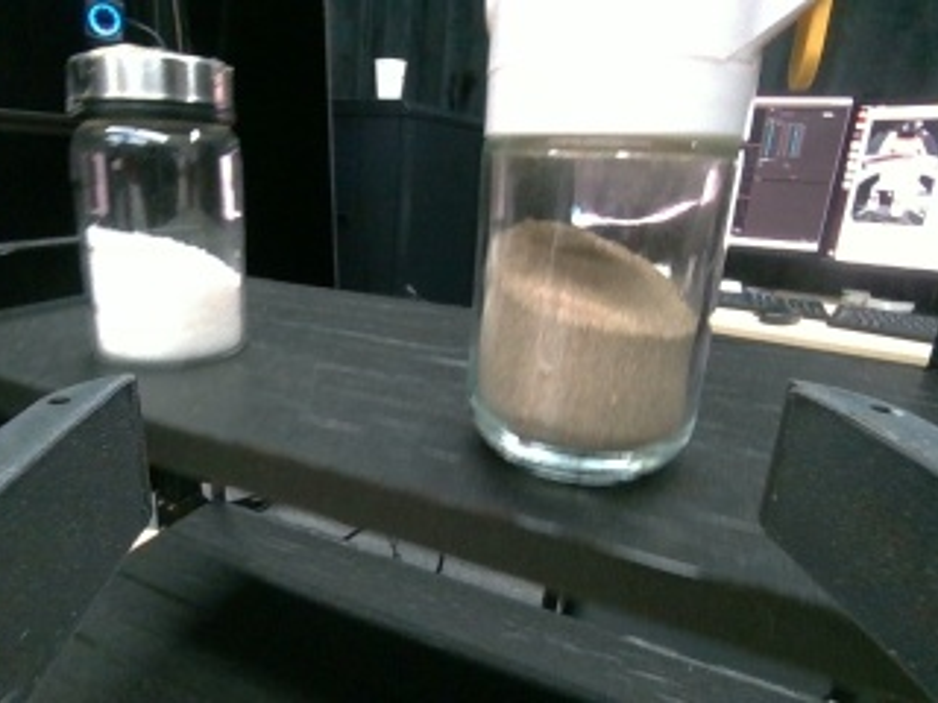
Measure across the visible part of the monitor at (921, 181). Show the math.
Physical size ≈ 37.9 cm
Edges: (921, 106), (921, 270)
Size in the image = 270 − 106 = 164 px
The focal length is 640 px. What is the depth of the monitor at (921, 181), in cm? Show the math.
Depth = focal length × physical size ÷ size in the image = 640 × 37.9 ÷ 164 = 147.9 cm
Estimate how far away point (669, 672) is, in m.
0.526
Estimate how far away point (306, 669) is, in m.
0.504
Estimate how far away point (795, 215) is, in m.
1.657
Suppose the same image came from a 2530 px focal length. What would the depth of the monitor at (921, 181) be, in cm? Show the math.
Depth = focal length × physical size ÷ size in the image = 2530 × 37.9 ÷ 164 = 584.7 cm
